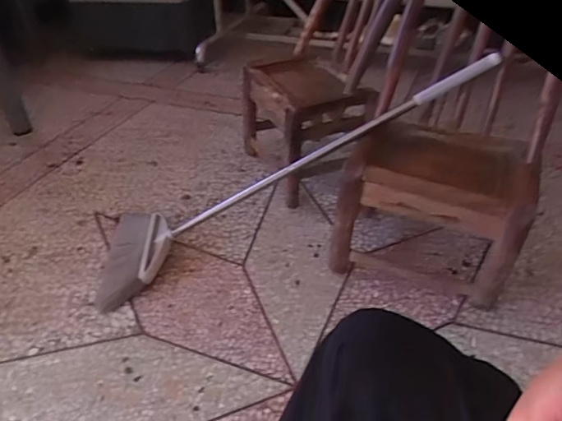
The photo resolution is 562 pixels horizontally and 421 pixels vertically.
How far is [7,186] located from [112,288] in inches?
25.36

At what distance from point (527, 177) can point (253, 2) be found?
1.633 metres

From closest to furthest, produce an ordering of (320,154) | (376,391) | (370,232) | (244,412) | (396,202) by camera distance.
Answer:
(376,391) < (244,412) < (396,202) < (320,154) < (370,232)

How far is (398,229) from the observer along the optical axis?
1.331 meters

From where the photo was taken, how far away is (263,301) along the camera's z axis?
1129 mm

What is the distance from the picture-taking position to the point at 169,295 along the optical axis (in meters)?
1.155

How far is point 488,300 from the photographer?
1.074m

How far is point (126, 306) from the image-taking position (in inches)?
44.71

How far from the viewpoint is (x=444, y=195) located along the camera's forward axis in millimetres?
963

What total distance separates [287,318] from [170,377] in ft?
0.906

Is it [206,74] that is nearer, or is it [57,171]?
[57,171]

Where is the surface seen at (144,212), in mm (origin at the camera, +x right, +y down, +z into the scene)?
(-391, 6, 1406)

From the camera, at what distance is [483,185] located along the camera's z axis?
1.001 meters

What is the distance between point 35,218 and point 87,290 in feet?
1.236

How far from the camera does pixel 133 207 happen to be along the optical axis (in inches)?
56.10

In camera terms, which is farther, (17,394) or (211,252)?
(211,252)

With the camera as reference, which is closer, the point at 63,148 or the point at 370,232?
the point at 370,232

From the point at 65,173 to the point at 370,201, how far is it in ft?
3.427

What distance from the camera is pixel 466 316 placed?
3.560 feet

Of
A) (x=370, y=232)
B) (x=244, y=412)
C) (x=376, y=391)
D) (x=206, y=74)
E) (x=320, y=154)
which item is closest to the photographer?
(x=376, y=391)

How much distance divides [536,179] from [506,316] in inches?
12.02

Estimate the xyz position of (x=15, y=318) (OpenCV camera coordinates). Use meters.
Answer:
(-0.604, 0.246, 1.117)

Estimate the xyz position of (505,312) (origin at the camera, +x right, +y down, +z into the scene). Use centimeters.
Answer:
(50.0, 22.8, 109.4)
